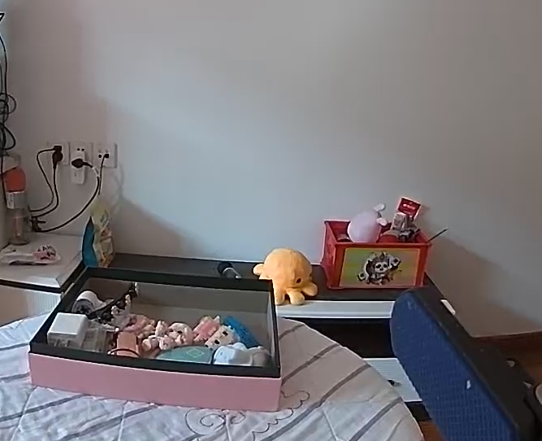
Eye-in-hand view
### Find the distance between the spot at (129,47) and the camera. [cm] Roughly is fine. Don't use digits.
One hundred fifty-four centimetres.

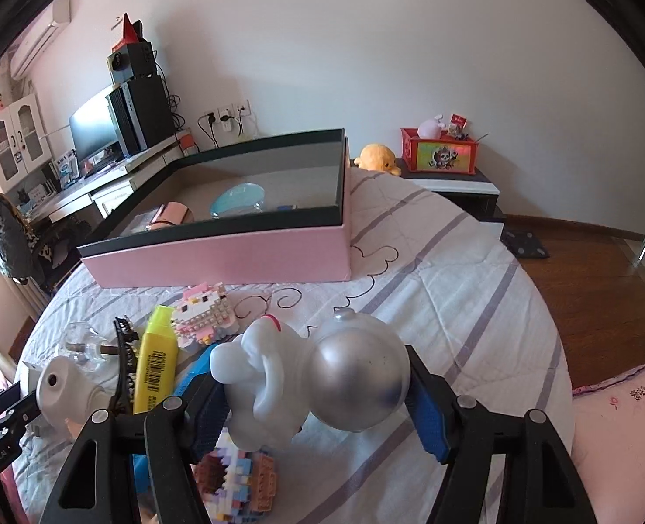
### Find the distance between the spot at (308,478) and the camera. [cm] Roughly is fine. Don't use digits.
Nine centimetres.

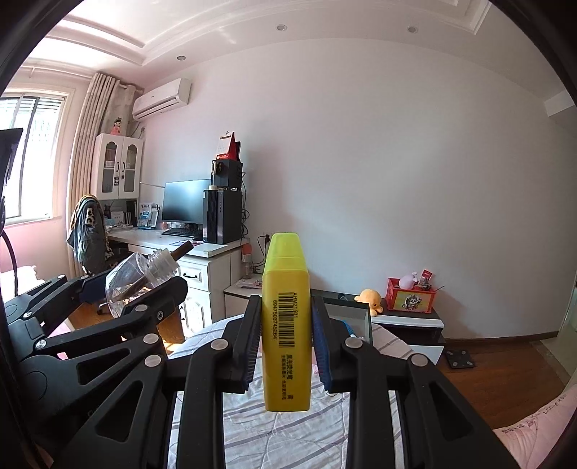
### Find the distance between the spot at (264,184) and the camera. [cm] Roughly is fine. Don't use digits.
One hundred sixty-five centimetres.

